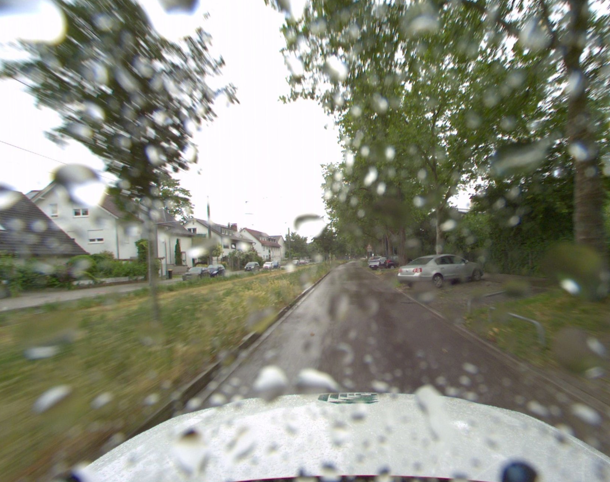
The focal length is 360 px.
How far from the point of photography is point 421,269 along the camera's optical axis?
1530 cm

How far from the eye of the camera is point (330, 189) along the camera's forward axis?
45036 mm

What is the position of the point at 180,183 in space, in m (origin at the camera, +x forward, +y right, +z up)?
(5.95, -1.91, 0.88)

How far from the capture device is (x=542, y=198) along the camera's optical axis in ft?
48.6

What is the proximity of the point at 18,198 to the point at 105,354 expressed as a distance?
130 feet

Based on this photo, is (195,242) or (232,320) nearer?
(232,320)

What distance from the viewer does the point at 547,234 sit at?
15.8 meters

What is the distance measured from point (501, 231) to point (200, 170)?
1922cm

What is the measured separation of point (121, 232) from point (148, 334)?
41585 mm

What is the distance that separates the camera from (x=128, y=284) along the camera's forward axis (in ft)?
113

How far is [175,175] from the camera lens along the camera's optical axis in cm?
578

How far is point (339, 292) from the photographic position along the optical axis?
15.8 m

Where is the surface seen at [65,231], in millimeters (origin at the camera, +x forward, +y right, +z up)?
(42269, -25573, 959)

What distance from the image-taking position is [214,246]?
60356mm

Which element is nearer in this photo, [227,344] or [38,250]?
[227,344]

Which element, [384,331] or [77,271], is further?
[77,271]

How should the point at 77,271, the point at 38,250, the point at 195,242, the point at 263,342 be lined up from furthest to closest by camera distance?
1. the point at 195,242
2. the point at 38,250
3. the point at 77,271
4. the point at 263,342

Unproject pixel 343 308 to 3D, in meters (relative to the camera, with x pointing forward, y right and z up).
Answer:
(10.99, 1.25, -2.06)

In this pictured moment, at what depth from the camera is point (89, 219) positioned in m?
42.0

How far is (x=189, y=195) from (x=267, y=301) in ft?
15.4

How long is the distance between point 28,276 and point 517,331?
104ft

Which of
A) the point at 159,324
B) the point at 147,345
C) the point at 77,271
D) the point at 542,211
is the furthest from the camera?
the point at 77,271

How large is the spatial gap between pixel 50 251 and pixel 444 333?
35063 mm
